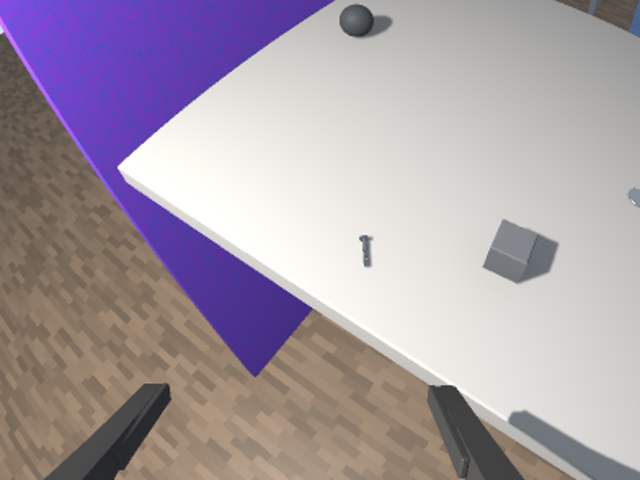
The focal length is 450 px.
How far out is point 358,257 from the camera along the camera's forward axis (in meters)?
0.349

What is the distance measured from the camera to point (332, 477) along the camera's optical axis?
97.1 cm

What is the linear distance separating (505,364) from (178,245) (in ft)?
1.693

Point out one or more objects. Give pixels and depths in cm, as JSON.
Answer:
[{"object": "coin", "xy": [637, 198], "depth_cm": 35.1}, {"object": "cube", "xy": [510, 250], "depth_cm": 30.3}, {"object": "ball", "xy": [356, 20], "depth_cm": 49.8}]

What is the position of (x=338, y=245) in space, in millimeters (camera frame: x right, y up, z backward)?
(15, -5, -356)

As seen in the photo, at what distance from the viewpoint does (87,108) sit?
16.87 inches

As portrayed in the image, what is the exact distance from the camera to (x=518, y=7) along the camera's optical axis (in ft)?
1.841

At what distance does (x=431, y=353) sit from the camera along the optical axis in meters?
0.298

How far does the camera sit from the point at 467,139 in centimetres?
41.0

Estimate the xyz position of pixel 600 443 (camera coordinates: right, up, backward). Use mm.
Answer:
(195, -134, -244)

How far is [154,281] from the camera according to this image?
1.346 m

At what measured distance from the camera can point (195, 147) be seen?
44.4 cm
